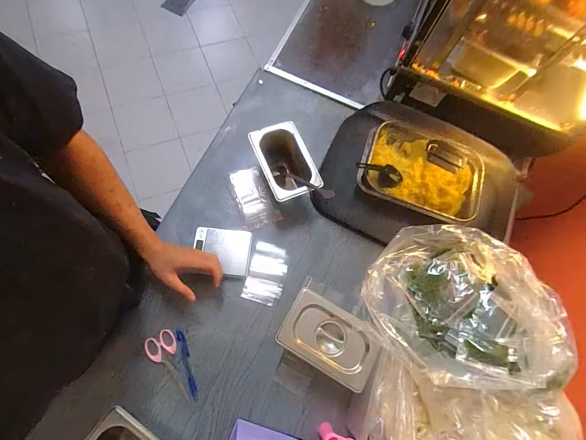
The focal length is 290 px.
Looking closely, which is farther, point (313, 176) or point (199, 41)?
point (199, 41)

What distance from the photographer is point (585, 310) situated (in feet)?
2.64

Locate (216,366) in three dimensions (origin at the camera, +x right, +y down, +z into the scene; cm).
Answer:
(-15.8, 30.2, 59.8)

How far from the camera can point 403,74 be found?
2.468 feet

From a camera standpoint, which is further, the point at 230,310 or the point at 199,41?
the point at 199,41

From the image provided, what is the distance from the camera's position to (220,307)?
629 millimetres

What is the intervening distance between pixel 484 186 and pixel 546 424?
0.53 meters

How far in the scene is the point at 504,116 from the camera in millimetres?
729

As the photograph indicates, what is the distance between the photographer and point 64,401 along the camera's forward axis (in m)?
0.52

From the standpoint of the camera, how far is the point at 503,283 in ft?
1.65

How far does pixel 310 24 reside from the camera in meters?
0.92

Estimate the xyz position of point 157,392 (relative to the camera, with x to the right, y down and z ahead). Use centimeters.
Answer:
(-26.6, 33.7, 56.8)

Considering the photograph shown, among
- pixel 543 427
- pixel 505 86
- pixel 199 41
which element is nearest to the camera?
pixel 543 427

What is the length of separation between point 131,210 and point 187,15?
2337 millimetres

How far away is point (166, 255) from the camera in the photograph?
538 mm

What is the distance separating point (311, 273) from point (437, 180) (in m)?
0.40

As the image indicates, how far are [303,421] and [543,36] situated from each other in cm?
92.5

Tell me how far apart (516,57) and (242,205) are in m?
0.70

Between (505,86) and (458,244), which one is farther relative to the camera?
(505,86)

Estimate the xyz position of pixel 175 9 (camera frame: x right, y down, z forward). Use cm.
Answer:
(-89.1, -160.1, 225.6)

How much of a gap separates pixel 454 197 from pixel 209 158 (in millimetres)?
632

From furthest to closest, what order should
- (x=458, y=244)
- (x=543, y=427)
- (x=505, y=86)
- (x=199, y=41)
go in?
(x=199, y=41) → (x=505, y=86) → (x=458, y=244) → (x=543, y=427)

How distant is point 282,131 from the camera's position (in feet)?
2.25
